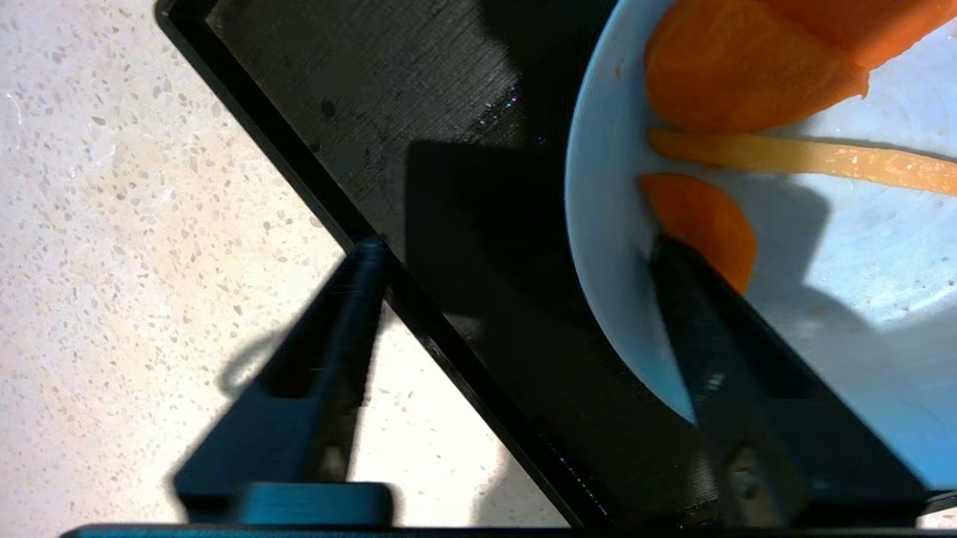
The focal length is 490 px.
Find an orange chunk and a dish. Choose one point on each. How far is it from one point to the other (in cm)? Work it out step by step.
Orange chunk: at (702, 221), depth ≈ 12.9 cm
Dish: at (823, 314), depth ≈ 13.8 cm
Gap across the image ≈ 4.6 cm
Depth gap = 13.8 - 12.9 = 0.9 cm
Distance = √(gap across the image² + depth gap²) = √(4.6² + 0.9²) = 4.7 cm
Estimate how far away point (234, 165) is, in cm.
18.0
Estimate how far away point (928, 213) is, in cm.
12.2
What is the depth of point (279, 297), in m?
0.197
